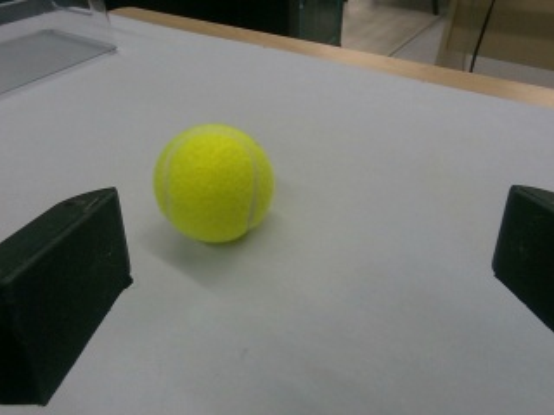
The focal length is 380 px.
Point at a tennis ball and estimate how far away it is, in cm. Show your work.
Position in the image: (213, 173)
Edges: (154, 183), (274, 183)
Size in pixels = 274 - 154 = 120 px
True size: about 6.3 cm
Distance = focal length * true size / size in pixels = 380 * 6.3 / 120 = 19.9 cm
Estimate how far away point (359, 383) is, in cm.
16.3
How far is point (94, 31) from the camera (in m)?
0.426
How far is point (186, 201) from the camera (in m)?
0.187
